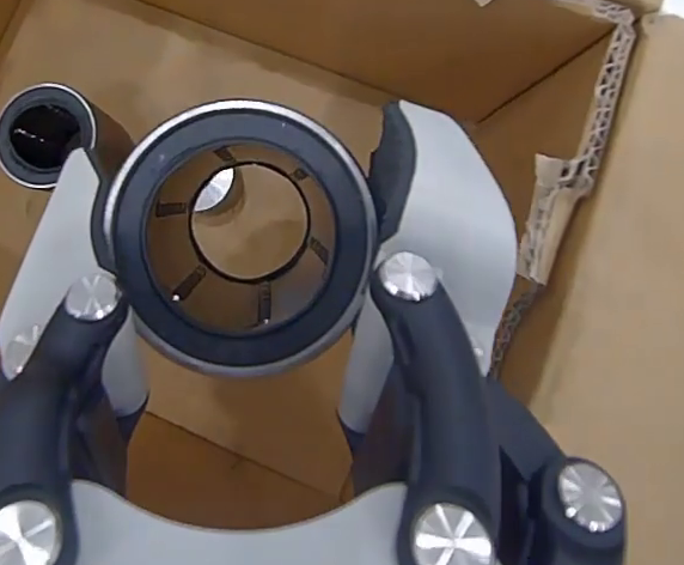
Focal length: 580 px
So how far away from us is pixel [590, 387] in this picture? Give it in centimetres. It's about 17.9 cm away.
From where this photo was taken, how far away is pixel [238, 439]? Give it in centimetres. Roughly 32.8 cm.
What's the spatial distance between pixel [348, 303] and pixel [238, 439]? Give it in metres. I'd say 0.249 m.
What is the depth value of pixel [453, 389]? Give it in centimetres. It's roughly 7.8 cm from the lens.
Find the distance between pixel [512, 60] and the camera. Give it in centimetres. 22.7 cm or so.
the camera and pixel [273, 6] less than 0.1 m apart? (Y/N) N
